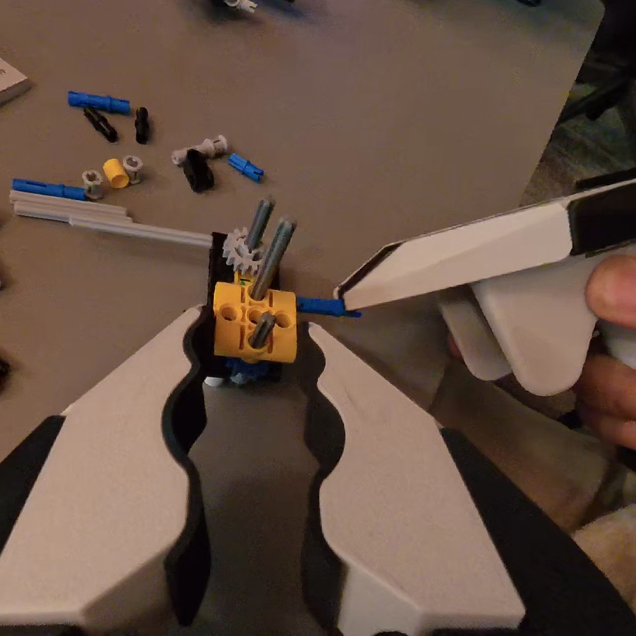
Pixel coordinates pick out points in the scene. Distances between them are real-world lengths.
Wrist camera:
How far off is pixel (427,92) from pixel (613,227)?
18.4 cm

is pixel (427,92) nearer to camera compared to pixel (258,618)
no

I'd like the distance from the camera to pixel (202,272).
18.9 cm

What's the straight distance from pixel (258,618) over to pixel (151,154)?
17.7 cm

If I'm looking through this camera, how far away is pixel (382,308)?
21.2 cm

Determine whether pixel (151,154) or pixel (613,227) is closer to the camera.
pixel (613,227)

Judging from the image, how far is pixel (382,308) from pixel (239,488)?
9.5 cm

